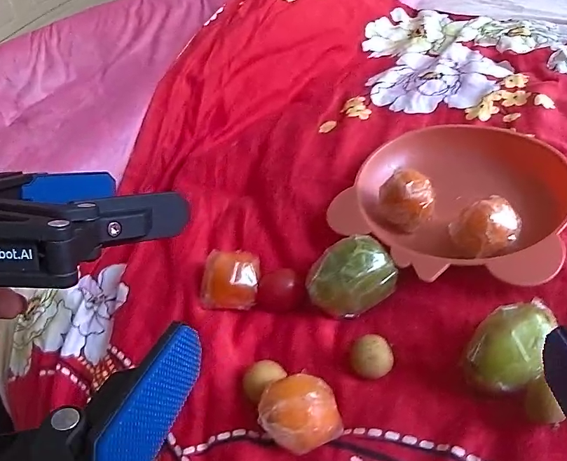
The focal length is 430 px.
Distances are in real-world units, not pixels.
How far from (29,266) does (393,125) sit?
0.326m

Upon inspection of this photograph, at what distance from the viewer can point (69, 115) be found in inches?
17.44

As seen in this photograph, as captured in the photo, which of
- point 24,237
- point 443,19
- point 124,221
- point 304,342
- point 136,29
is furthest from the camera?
point 443,19

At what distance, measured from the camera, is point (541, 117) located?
0.302 m

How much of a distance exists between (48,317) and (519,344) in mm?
360

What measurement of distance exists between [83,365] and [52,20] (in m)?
2.414

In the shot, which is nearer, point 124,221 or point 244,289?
point 124,221

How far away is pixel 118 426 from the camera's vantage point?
79 mm

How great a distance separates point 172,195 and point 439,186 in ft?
0.668

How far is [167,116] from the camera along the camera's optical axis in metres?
0.444

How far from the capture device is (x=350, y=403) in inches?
8.41

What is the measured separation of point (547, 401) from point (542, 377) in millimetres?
13

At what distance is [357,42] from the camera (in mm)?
526

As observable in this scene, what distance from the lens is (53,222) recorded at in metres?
0.119

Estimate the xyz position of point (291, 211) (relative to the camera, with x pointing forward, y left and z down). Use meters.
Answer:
(0.330, -0.006, -0.014)

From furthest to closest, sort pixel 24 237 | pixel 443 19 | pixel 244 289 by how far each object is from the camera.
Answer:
pixel 443 19, pixel 244 289, pixel 24 237

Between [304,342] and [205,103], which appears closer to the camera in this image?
[304,342]

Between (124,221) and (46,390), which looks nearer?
(124,221)

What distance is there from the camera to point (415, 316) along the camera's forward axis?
0.236 m

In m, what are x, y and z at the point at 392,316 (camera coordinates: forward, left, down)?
(0.245, -0.063, 0.051)

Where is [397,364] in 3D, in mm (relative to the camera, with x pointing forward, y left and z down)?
(221, -60, 74)

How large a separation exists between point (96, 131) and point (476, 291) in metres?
0.403

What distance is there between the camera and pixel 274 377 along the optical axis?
22.9 cm
